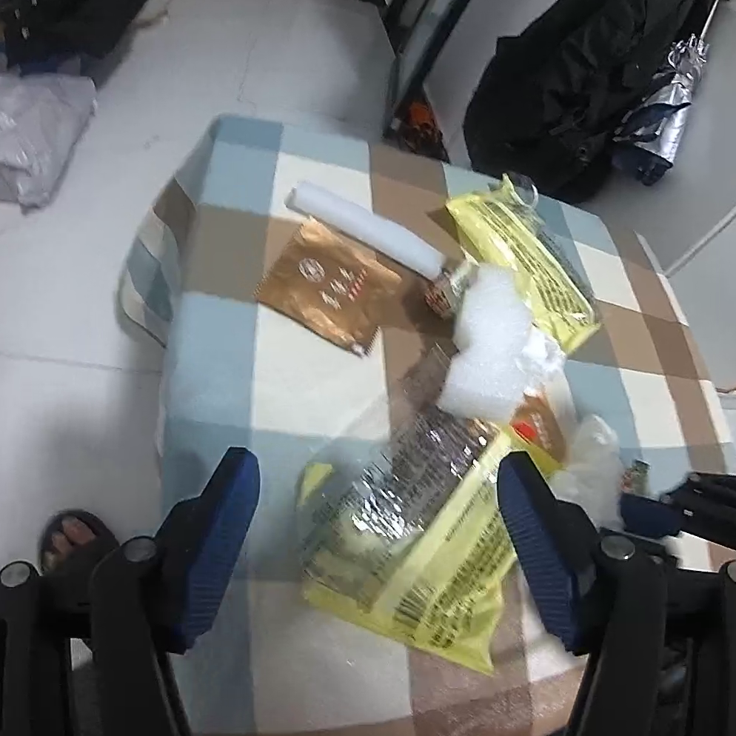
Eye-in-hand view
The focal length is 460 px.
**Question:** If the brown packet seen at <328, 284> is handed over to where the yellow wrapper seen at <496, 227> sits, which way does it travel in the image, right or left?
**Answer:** right

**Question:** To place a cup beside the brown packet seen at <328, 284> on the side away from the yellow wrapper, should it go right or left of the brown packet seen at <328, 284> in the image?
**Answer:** left

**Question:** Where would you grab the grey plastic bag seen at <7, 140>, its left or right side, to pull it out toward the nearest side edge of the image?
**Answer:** left

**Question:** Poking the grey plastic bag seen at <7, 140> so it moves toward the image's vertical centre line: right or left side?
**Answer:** left

